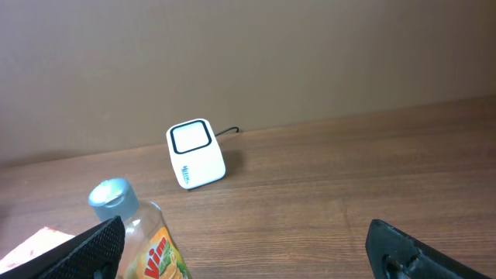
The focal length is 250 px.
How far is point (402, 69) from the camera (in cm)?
54.6
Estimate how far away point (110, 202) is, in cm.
18.5
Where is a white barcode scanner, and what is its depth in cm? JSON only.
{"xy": [198, 165], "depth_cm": 44.9}
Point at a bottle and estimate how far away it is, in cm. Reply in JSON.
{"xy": [150, 259], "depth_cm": 20.6}
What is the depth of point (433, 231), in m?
0.287
